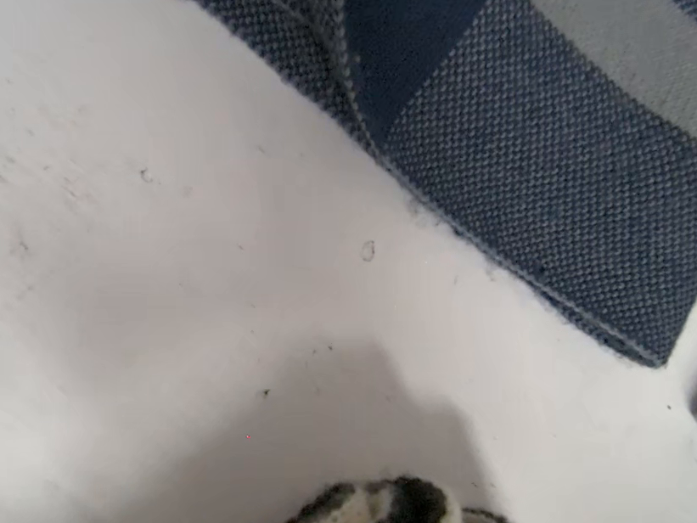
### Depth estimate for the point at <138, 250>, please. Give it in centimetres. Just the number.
13.5

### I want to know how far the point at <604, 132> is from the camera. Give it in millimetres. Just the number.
176

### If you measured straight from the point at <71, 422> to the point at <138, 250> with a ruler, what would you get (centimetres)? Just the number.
4.2

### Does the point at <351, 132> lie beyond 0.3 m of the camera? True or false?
False

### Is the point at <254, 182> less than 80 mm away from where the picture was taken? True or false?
False

